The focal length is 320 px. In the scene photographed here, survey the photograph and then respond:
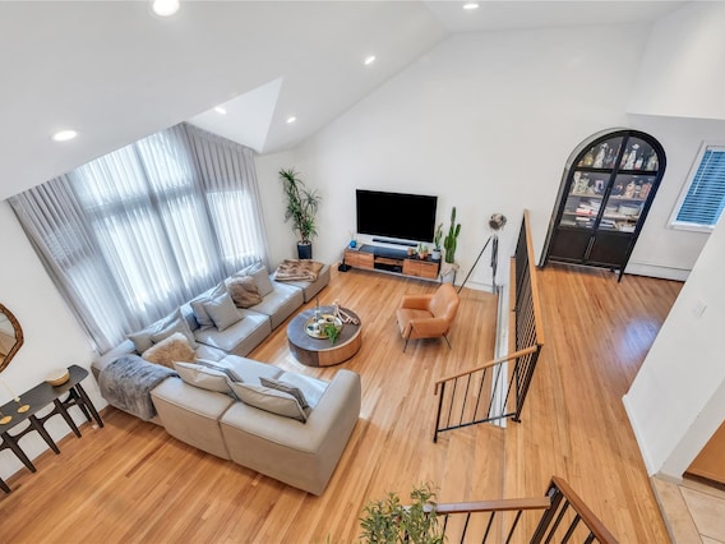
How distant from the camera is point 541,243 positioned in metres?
5.11

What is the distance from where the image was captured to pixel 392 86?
16.7 ft

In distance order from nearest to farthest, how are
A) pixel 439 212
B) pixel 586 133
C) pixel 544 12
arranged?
pixel 544 12 → pixel 586 133 → pixel 439 212

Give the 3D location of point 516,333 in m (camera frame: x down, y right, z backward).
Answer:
(0.69, 1.73, -3.60)

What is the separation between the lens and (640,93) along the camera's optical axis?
3777 millimetres

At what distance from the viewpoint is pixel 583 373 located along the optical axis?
3187mm

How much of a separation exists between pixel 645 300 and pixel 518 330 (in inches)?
93.5

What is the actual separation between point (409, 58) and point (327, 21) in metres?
2.38

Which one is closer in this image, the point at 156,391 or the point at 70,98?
the point at 70,98

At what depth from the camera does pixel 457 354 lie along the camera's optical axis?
4.38 metres

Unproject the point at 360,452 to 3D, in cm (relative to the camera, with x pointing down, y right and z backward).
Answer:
(174, -1, -313)

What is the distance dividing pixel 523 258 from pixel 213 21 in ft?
12.9

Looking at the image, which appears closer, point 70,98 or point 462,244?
point 70,98

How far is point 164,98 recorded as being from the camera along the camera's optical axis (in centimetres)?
249

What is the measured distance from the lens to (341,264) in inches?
261

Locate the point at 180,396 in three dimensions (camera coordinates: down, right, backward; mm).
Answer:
(1109, -1615, -2932)

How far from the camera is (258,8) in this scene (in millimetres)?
2064

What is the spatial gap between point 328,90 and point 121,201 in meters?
2.79

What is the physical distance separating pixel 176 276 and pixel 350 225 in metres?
3.17

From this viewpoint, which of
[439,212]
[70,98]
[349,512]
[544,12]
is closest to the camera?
[70,98]

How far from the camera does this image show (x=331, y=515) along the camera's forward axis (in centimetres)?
265

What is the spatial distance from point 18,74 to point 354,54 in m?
2.84

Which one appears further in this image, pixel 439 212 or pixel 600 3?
pixel 439 212
